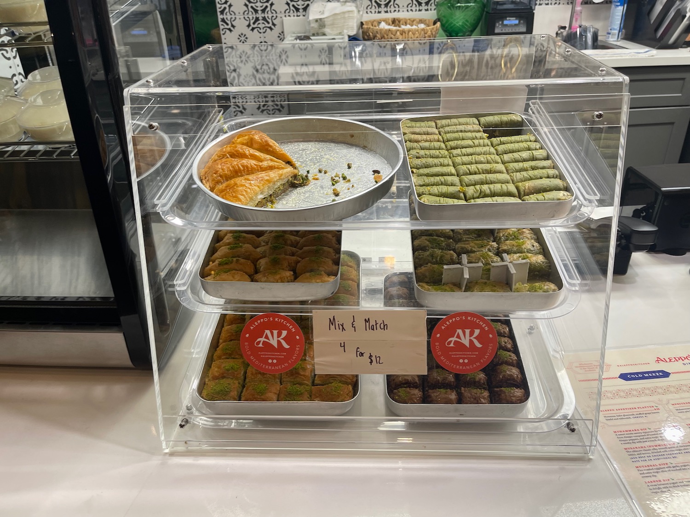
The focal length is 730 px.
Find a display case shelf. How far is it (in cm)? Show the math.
Location: (396, 199)
Endpoints: (154, 199), (610, 175)
Size in pixels = sqrt((610 - 154)^2 + (199 - 175)^2) = 457 px
Real size: about 51.7 cm
Distance = focal length * real size / size in pixels = 730 * 51.7 / 457 = 82.6 cm
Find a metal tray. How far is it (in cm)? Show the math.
Location: (314, 158)
Endpoints: (198, 184), (401, 156)
Size in pixels = sqrt((401 - 198)^2 + (184 - 156)^2) = 205 px
Real size: about 24.3 cm
Distance = focal length * real size / size in pixels = 730 * 24.3 / 205 = 86.5 cm
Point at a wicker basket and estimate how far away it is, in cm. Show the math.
Location: (399, 32)
Endpoints: (361, 30), (440, 27)
Size in pixels = sqrt((440 - 361)^2 + (30 - 27)^2) = 79 px
Real size: about 21.2 cm
Distance = focal length * real size / size in pixels = 730 * 21.2 / 79 = 195.9 cm
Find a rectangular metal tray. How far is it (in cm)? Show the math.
Location: (492, 207)
Endpoints: (410, 176), (571, 202)
Size in pixels = sqrt((571 - 410)^2 + (202 - 176)^2) = 163 px
Real size: about 17.5 cm
Distance = focal length * real size / size in pixels = 730 * 17.5 / 163 = 78.4 cm
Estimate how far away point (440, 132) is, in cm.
88.8
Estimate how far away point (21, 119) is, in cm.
92.5
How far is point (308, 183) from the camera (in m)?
0.83
